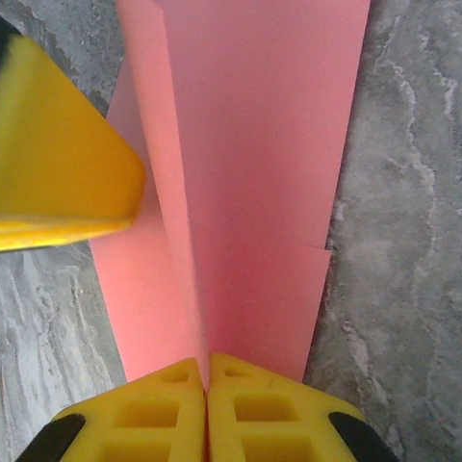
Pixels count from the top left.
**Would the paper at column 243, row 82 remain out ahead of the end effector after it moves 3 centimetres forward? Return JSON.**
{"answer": true}

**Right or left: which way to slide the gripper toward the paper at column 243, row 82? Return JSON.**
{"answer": "right"}

